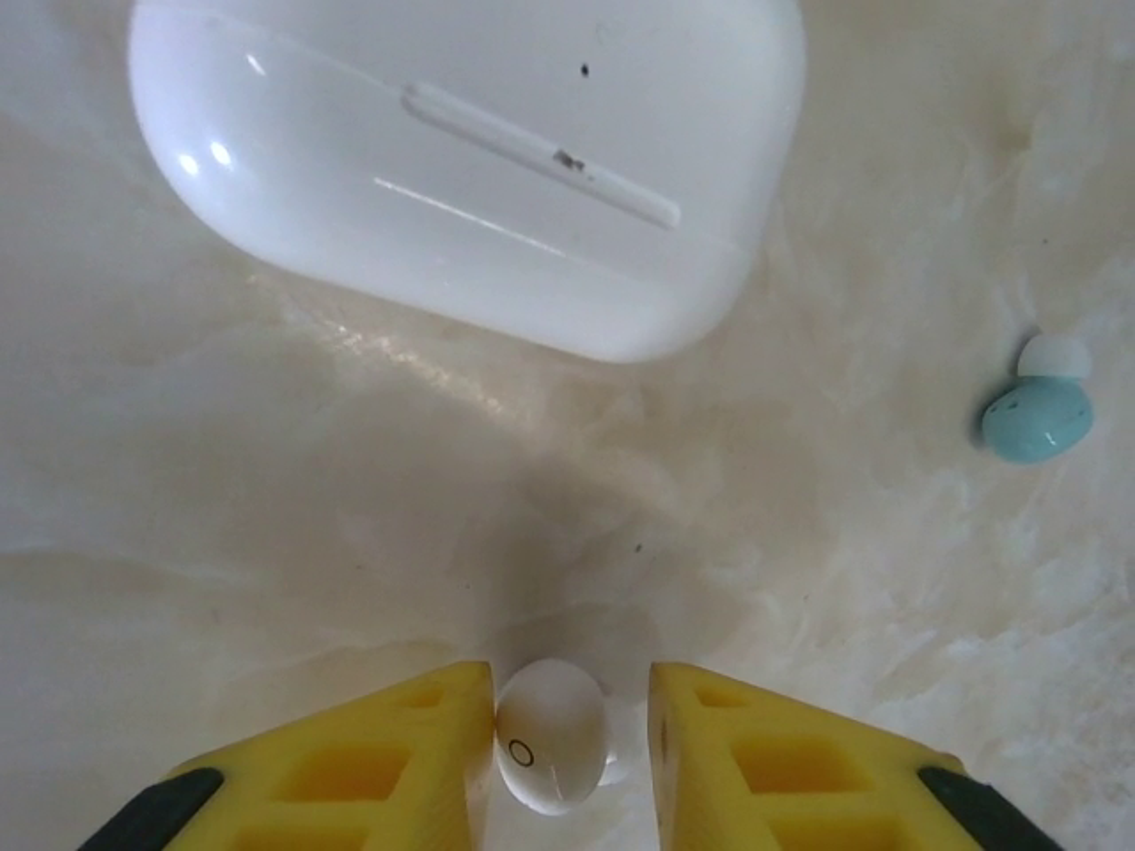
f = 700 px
need width of the white earbud at pixel (550,759)
A) 17 millimeters B) 32 millimeters
-> A) 17 millimeters
closest to cam between the closed white case and the white earbud at pixel (550,759)?
A) the closed white case B) the white earbud
-> A) the closed white case
Report the depth value at the pale teal earbud at pixel (1040,417).
A) 82 millimeters B) 131 millimeters
-> B) 131 millimeters
